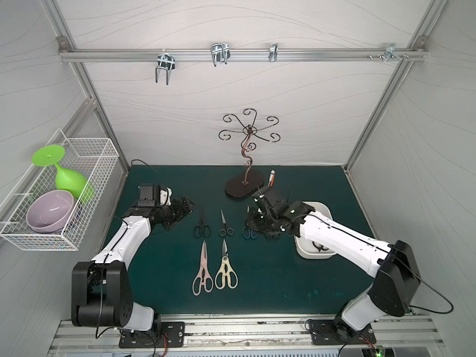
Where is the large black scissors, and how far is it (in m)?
(203, 228), 0.997 m
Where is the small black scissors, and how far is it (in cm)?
(230, 231), 99.4 cm
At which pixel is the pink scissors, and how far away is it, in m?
(205, 279), 0.864 m
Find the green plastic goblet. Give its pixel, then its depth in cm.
(83, 190), 62.7 cm
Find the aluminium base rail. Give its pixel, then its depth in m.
(291, 334), 0.770 m
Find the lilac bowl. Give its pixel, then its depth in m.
(54, 208), 0.646 m
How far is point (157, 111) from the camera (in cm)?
103.0
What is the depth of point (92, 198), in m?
0.667
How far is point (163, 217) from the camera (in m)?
0.749
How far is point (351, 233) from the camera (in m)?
0.507
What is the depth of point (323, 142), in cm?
116.4
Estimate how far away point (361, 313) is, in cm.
58.4
